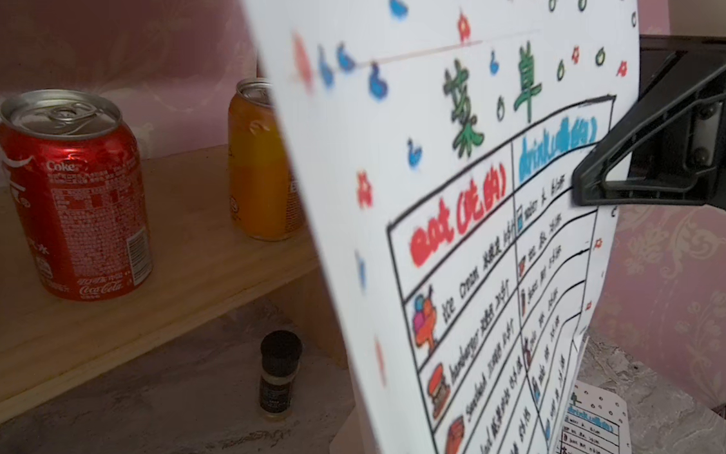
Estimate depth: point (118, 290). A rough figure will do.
31 cm
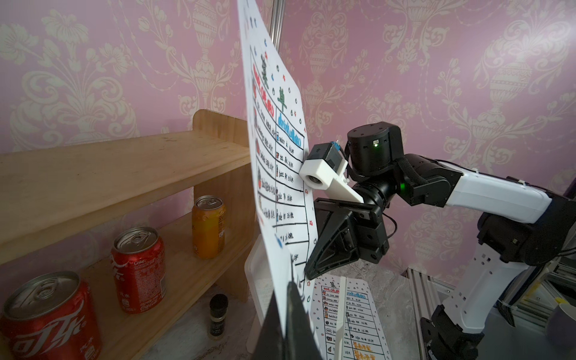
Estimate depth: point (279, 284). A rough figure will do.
8 cm
